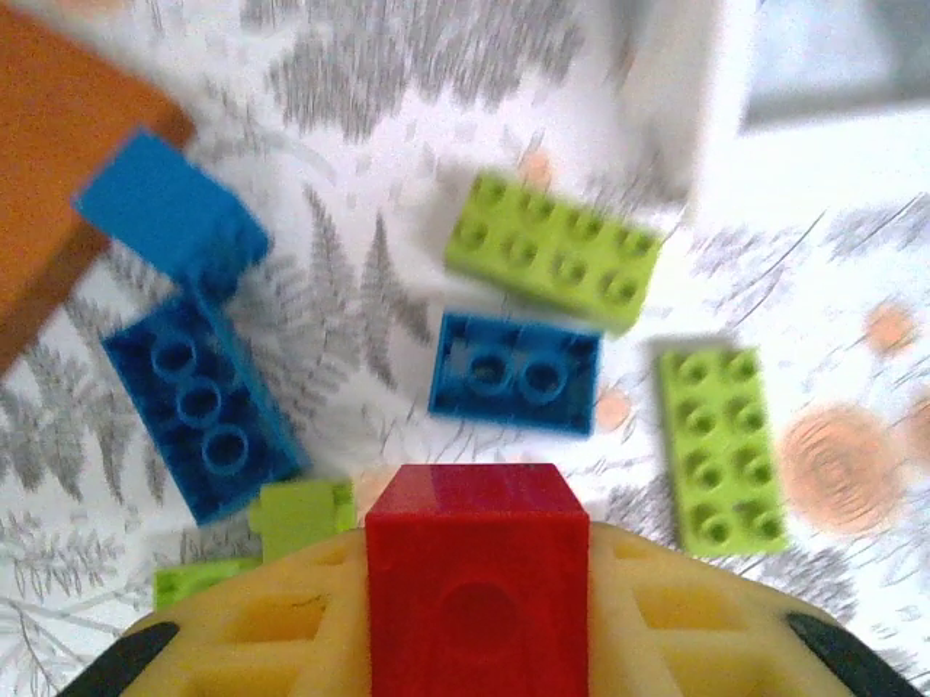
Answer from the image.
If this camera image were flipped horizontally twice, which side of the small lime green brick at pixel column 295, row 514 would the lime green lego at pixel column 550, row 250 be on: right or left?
right
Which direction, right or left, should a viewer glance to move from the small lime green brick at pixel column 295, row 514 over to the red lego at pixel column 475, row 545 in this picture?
right
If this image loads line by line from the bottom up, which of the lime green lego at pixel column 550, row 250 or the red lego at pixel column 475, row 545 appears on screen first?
the red lego
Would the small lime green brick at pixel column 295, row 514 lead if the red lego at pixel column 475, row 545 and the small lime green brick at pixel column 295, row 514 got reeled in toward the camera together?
no
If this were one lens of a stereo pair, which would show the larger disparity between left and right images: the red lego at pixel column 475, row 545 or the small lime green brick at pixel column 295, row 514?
the red lego
